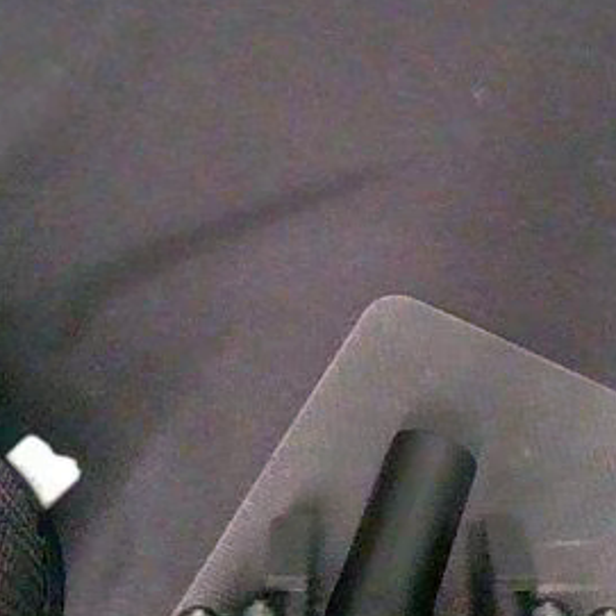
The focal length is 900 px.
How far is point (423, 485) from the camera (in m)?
0.18
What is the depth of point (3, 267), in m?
0.22
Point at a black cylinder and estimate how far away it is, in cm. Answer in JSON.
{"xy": [378, 610], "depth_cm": 16.3}
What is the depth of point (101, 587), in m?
0.18
